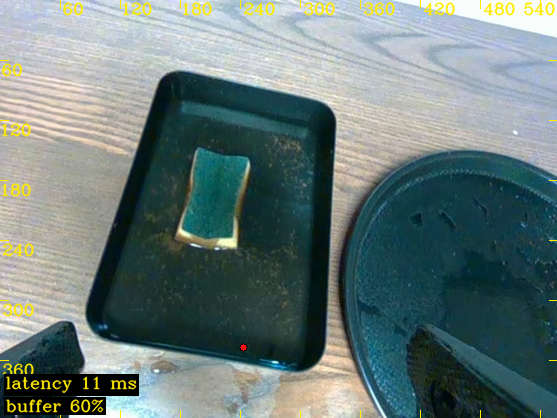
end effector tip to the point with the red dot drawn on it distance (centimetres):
23.9
